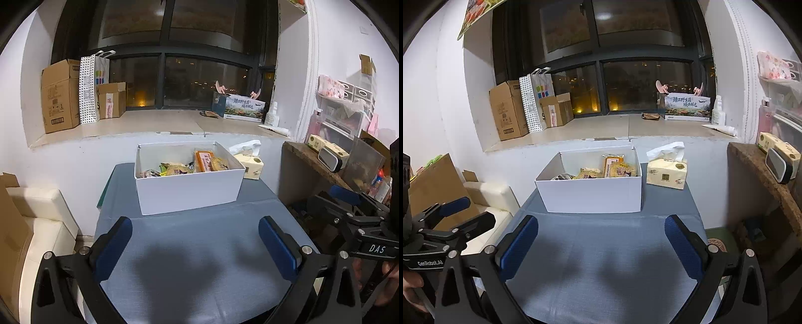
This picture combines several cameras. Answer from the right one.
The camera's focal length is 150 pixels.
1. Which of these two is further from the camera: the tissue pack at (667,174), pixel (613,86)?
Pixel (613,86).
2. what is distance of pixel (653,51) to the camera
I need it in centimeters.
75.4 cm.
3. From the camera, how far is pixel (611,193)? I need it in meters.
0.385 m.
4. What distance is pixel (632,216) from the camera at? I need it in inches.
15.8 in.
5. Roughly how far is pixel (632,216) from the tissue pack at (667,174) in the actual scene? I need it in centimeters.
17.9 cm.
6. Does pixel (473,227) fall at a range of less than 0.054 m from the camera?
No.
